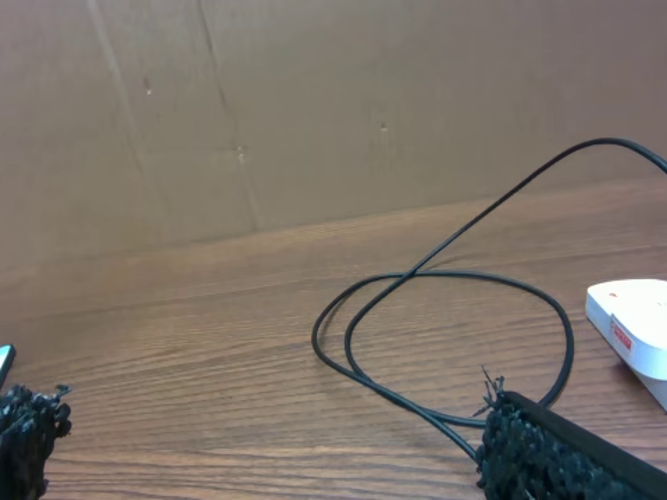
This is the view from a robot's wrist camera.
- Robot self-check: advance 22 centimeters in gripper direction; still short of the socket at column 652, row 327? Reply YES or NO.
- NO
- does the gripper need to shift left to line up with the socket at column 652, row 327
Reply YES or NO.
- NO
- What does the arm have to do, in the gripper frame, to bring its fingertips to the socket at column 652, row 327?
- right: 22.3 centimeters, down: 8.1 centimeters, forward: 15.1 centimeters
